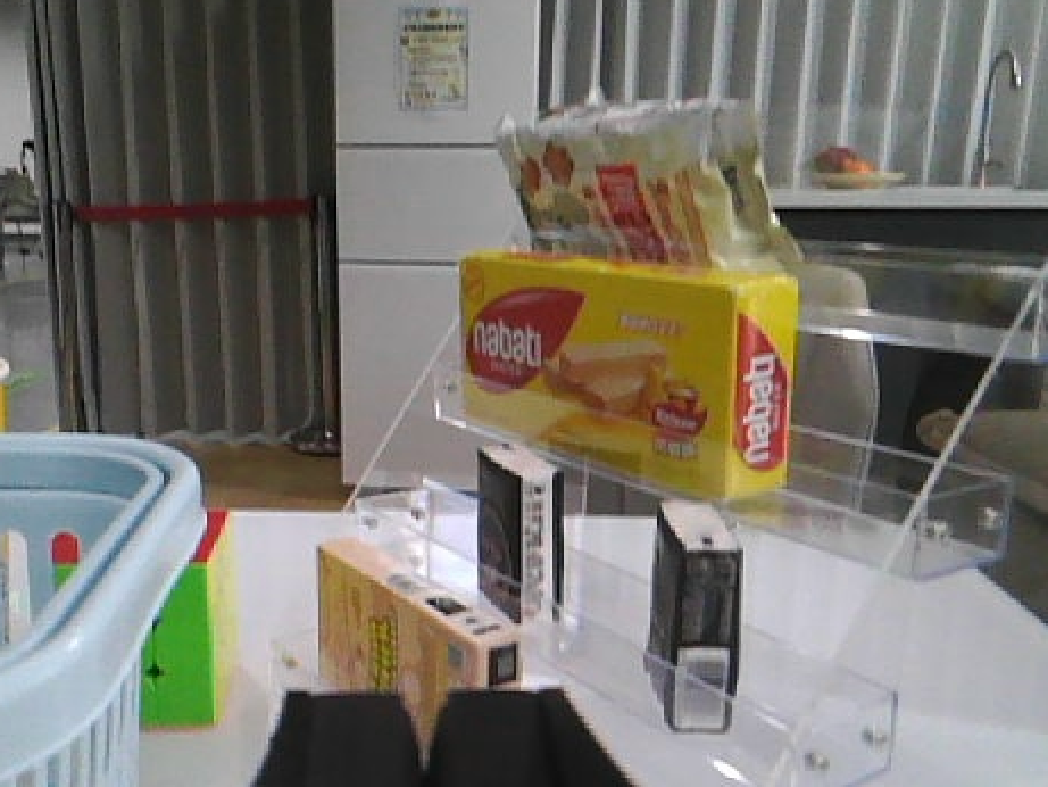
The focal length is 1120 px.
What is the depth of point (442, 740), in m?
0.106
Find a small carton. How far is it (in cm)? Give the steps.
Position in the image: (646, 371)
Opposite edges: (616, 469), (632, 265)
Span in the image = √((632 − 616)² + (469 − 265)²) = 205 px
Physical span ≈ 9.4 cm
Distance = focal length × physical span ÷ span in the image = 1120 × 9.4 ÷ 205 = 51.4 cm
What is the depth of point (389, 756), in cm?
10.2
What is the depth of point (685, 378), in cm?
47.6
